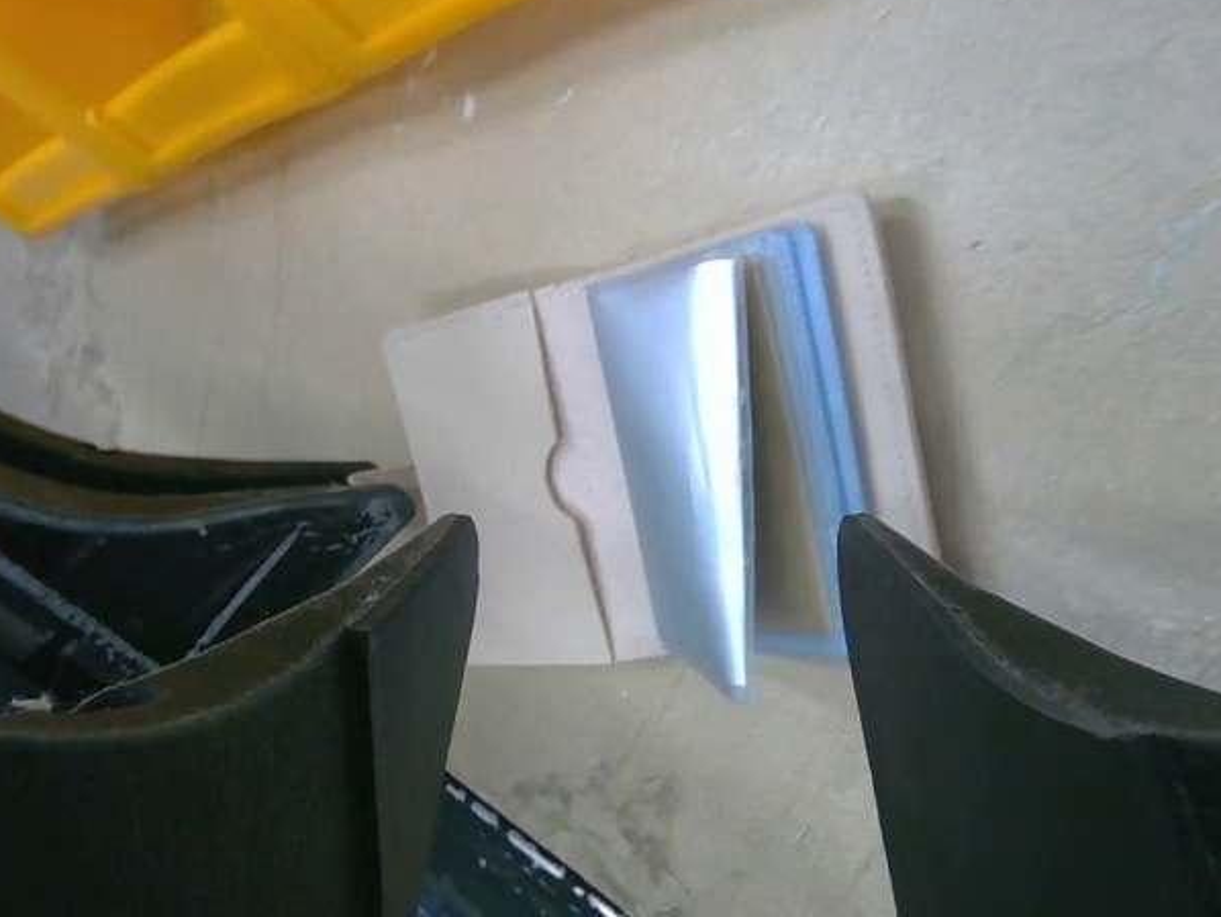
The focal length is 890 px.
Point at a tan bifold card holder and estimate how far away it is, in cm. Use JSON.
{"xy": [507, 366], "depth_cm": 24.8}
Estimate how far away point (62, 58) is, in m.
0.283
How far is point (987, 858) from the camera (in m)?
0.082
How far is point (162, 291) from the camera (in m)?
0.383
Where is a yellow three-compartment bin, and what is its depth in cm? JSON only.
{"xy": [62, 60], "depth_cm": 28.3}
